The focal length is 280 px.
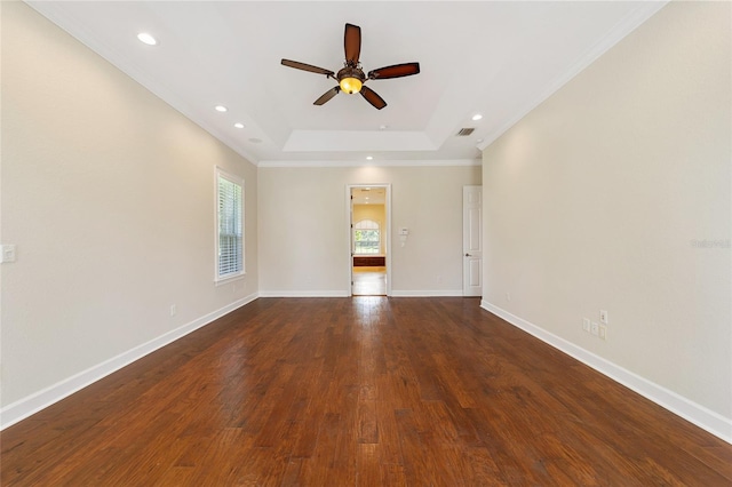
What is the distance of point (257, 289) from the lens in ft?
19.4

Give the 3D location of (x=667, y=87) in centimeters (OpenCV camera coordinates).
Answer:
(206, -107, 191)

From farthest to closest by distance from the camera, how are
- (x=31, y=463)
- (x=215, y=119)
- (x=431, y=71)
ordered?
1. (x=215, y=119)
2. (x=431, y=71)
3. (x=31, y=463)

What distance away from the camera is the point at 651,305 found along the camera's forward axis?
204cm

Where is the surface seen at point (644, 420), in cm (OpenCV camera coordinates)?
(178, 113, 178)

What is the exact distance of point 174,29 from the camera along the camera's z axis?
223cm

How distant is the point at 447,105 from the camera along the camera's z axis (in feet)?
12.6

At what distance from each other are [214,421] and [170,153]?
2.94m

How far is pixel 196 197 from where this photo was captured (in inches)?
148

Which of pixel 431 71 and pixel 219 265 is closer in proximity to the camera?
pixel 431 71

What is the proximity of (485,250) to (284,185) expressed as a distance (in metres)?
4.17

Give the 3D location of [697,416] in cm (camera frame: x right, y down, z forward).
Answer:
(206, 108, 174)

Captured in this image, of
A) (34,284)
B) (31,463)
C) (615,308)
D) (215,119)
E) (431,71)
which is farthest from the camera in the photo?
(215,119)

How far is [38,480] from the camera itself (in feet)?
4.44

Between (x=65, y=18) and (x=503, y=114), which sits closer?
(x=65, y=18)

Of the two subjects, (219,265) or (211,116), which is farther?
(219,265)

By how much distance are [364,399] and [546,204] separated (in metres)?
2.84

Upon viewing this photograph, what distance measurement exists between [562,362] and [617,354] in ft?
1.47

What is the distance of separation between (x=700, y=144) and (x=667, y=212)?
1.44ft

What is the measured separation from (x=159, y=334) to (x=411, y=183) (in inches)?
191

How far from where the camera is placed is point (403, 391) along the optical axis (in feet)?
7.06

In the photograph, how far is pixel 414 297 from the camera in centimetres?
578

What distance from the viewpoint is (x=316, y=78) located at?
10.8 feet
